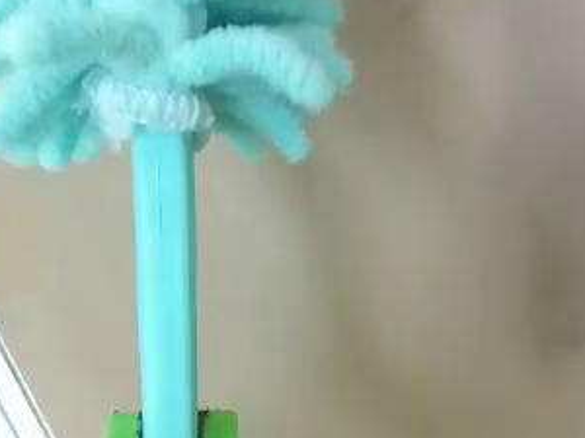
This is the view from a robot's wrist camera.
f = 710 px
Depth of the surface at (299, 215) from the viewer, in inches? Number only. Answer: 10.6
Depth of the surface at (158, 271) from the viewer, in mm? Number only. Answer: 111
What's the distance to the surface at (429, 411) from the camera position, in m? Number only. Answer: 0.263
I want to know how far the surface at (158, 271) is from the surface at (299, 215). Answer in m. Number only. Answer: 0.159
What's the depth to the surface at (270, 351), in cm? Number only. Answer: 27.9
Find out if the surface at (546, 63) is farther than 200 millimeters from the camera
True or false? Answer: True
